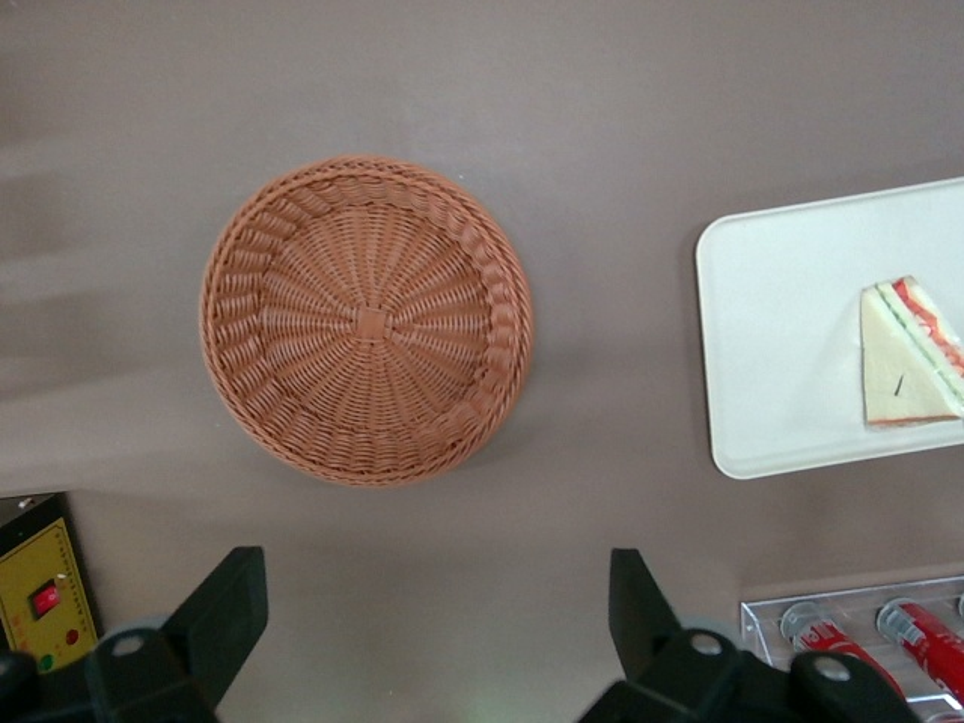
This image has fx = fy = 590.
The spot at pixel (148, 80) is 0.000 m above the work surface.
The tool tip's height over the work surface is 0.419 m.
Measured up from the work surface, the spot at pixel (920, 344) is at 0.055 m.
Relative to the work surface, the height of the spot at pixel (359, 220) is 0.016 m.
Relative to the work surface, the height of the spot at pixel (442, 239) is 0.017 m.
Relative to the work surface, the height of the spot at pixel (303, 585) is 0.000 m.
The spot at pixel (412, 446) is 0.029 m above the work surface.
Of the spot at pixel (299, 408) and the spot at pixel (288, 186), the spot at pixel (299, 408) is lower.
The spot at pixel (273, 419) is 0.036 m above the work surface.
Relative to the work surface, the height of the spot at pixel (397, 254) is 0.016 m.
